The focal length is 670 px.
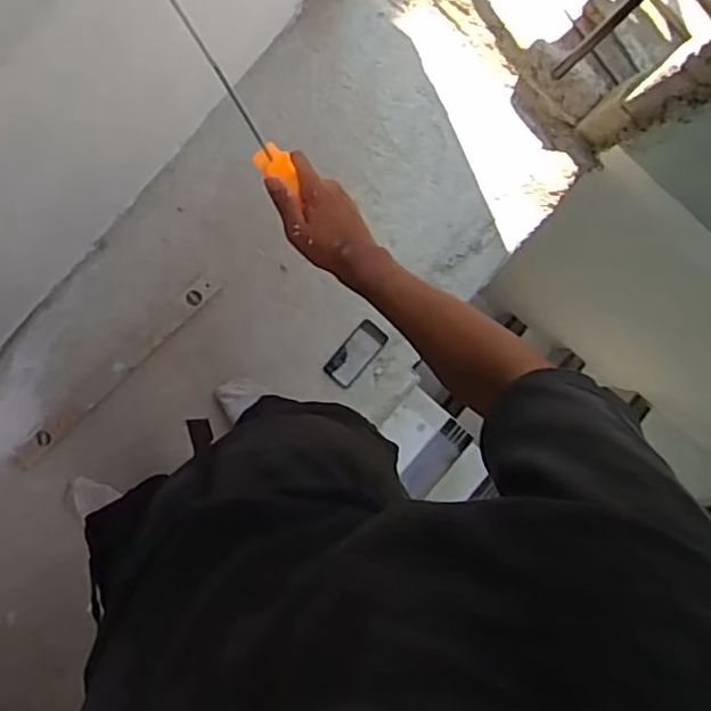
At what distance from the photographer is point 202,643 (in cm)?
40.3

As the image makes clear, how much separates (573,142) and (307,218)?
4.278 ft

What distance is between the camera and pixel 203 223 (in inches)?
62.59

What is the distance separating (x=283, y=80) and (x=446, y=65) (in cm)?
41.0

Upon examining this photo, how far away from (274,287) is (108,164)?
0.458 meters

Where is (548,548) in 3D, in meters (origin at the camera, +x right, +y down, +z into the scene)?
(0.083, 0.083, 0.289)

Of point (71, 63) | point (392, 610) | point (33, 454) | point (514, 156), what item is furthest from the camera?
point (514, 156)

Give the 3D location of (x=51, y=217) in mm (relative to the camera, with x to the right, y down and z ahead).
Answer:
(-629, -287, 1398)

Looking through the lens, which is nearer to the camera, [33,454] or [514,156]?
[33,454]

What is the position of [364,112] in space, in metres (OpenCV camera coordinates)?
(0.021, -0.601, 1.667)

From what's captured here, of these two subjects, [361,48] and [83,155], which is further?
[361,48]

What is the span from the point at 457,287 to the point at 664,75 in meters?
0.675

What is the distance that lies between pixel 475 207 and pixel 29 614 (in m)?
1.494

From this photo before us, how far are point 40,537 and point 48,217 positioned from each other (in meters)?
0.759

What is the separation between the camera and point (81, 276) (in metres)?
1.561

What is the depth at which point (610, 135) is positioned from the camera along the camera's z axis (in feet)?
5.300

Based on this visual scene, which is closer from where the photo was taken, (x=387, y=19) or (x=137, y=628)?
(x=137, y=628)

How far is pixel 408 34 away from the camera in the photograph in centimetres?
168.3

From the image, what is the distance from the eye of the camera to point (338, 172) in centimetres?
169.7

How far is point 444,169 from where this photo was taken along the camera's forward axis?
170.3 centimetres

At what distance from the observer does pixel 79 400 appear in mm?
1599

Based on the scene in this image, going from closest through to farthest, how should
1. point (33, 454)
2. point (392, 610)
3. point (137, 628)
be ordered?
point (392, 610) < point (137, 628) < point (33, 454)

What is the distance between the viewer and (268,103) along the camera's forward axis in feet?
5.512
